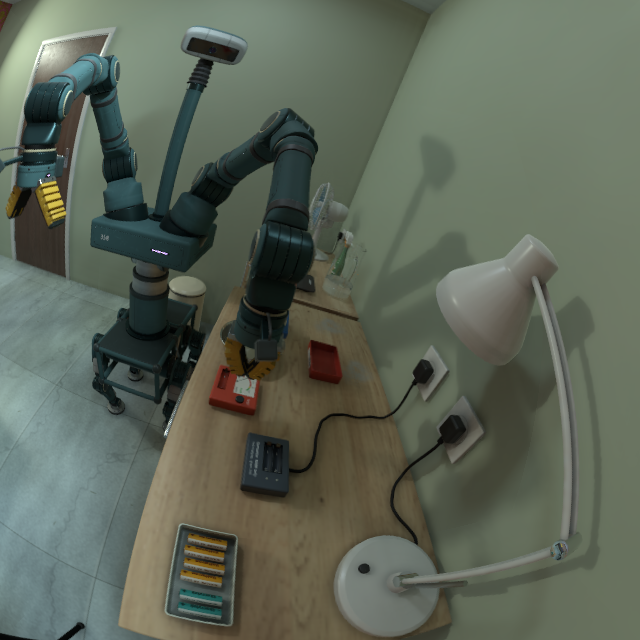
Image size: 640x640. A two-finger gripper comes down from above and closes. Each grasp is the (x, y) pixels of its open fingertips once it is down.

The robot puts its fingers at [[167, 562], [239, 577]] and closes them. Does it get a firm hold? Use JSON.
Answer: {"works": true}

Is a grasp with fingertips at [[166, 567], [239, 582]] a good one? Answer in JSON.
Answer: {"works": true}

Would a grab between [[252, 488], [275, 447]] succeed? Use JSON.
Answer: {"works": false, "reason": "too_narrow"}

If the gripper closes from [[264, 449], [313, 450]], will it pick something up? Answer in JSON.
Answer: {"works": false, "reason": "finger_hits_object"}

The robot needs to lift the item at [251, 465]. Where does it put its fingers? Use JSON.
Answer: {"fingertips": [[236, 461], [292, 471]]}

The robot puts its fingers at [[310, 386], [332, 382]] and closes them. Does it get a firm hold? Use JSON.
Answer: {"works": false, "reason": "finger_hits_object"}

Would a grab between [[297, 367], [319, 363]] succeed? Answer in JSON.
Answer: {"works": true}

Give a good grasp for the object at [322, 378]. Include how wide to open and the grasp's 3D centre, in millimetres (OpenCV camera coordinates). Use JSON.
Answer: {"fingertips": [[298, 370], [318, 366]], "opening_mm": 60, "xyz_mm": [-26, 114, 656]}

